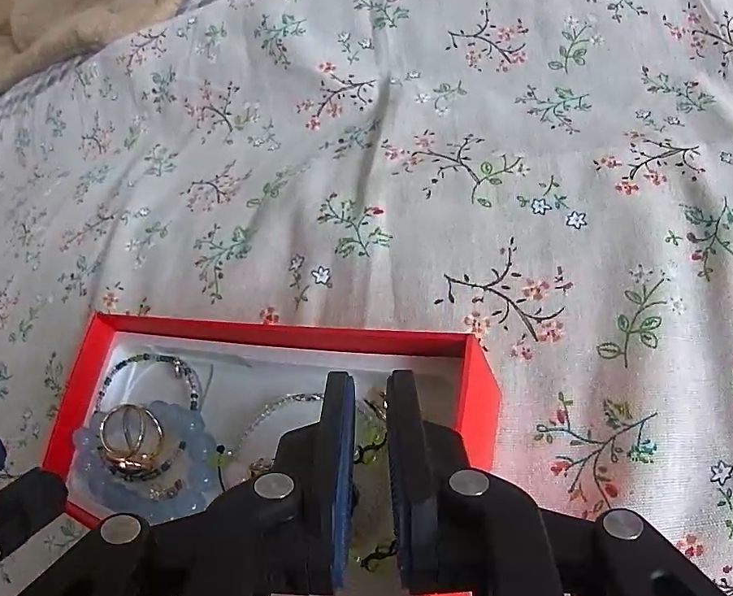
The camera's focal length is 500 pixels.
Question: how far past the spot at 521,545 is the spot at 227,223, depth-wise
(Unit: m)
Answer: 0.228

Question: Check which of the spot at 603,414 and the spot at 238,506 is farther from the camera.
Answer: spot at 603,414

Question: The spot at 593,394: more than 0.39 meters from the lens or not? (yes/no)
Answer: No

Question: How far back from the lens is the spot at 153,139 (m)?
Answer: 0.402

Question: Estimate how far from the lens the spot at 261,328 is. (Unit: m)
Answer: 0.174

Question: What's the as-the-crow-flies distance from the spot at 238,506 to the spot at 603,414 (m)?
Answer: 0.145

